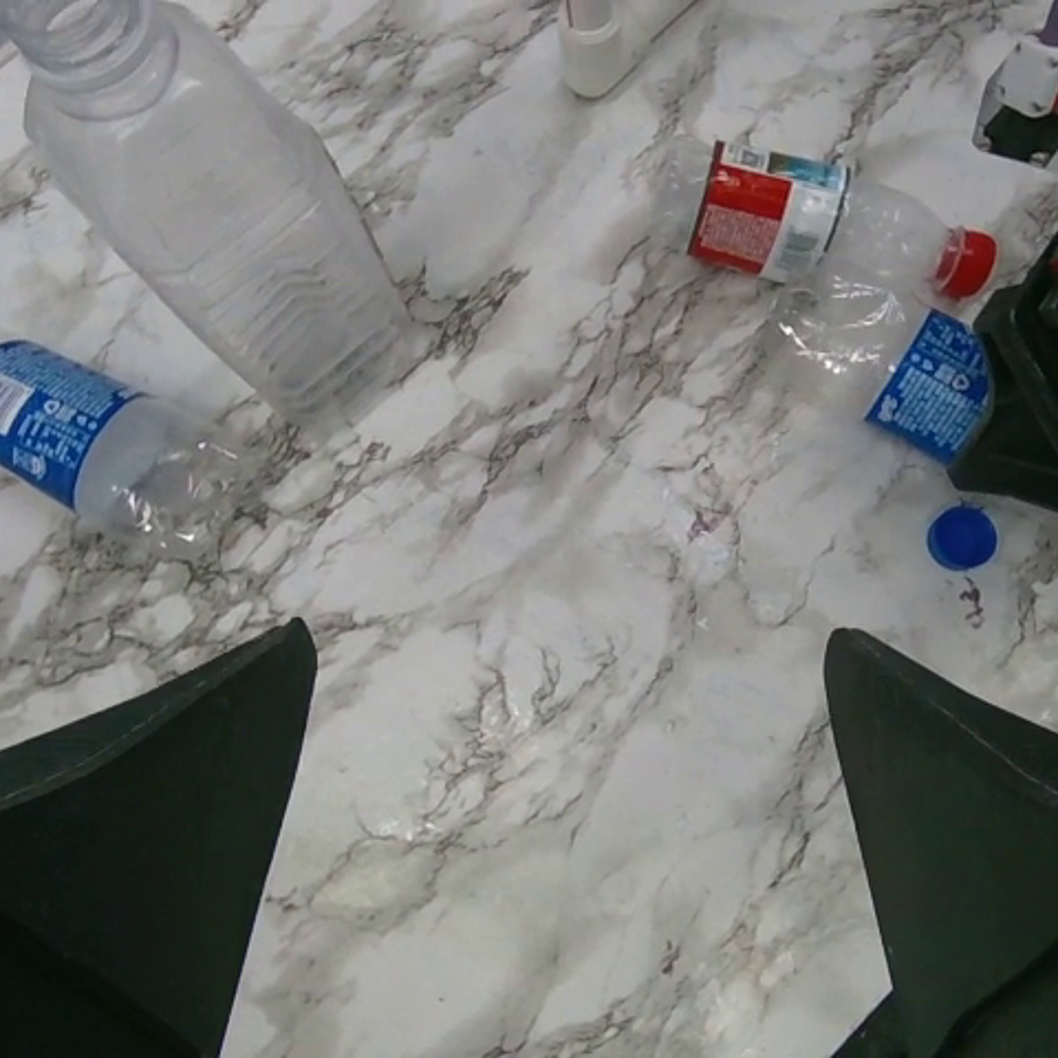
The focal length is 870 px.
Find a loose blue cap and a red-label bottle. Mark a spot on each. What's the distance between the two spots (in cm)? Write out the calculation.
Loose blue cap: at (962, 538), depth ~ 41.6 cm
Red-label bottle: at (776, 214), depth ~ 41.1 cm
Offset in the image plane ~ 17.9 cm
Depth offset = 41.6 - 41.1 = 0.5 cm
Distance = sqrt(offset in the image plane**2 + depth offset**2) = sqrt(17.9**2 + 0.5**2) = 17.9 cm
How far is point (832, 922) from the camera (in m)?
0.39
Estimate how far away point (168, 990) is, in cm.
10.0
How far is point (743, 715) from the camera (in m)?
0.41
